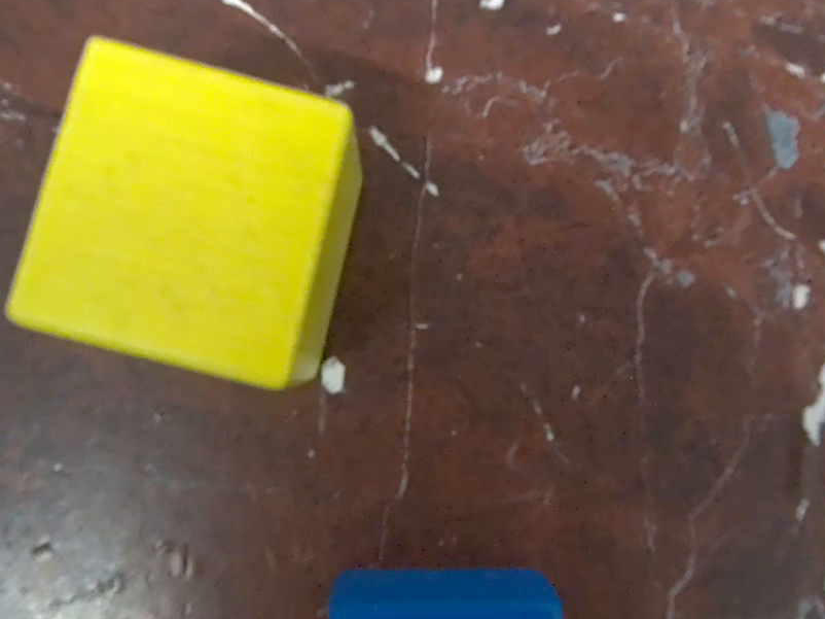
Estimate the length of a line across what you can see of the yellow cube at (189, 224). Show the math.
Physical size ≈ 3.0 cm
Endpoints: (156, 359), (228, 72)
Apparent size = √((228 - 156)² + (359 - 72)²) = 296 px
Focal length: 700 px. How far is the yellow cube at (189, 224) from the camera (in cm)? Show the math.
Depth = focal length · physical size / apparent size = 700 · 3.0 / 296 = 7.1 cm
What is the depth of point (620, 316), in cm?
10.7
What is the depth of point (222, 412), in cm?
10.2
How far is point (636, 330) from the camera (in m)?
0.107
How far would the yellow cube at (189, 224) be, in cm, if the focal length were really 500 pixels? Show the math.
Depth = focal length · physical size / apparent size = 500 · 3.0 / 296 = 5.1 cm
